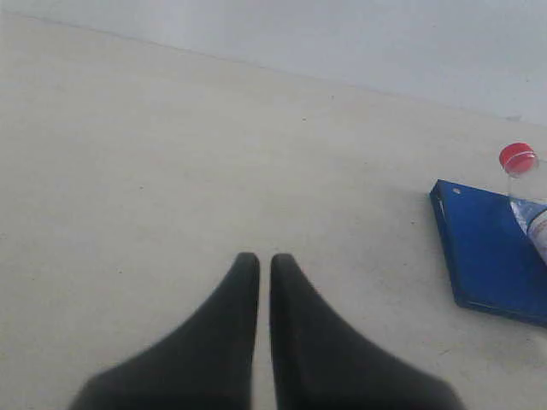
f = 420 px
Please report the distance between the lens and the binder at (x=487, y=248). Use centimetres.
approximately 38 cm
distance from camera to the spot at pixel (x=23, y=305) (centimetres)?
approximately 28 cm
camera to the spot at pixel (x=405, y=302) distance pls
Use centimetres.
approximately 34 cm
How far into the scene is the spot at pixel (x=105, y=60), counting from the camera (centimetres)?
approximately 58 cm
